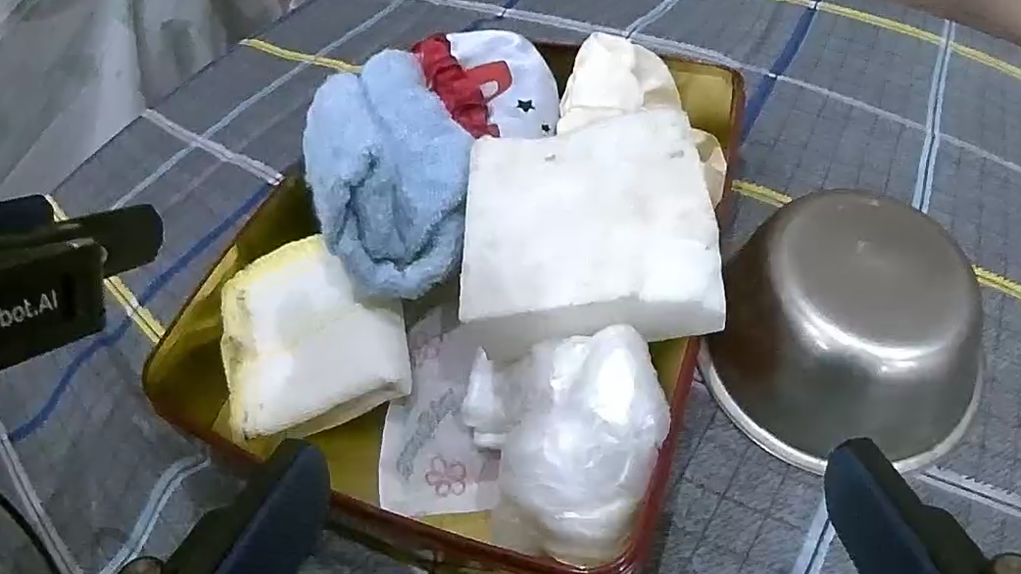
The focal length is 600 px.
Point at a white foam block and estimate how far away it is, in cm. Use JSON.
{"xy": [594, 226], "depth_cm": 16.4}
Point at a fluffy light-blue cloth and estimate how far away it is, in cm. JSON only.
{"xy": [387, 160], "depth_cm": 17.9}
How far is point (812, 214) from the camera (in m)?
0.214
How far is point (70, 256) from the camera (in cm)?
9.1
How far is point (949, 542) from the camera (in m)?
0.070
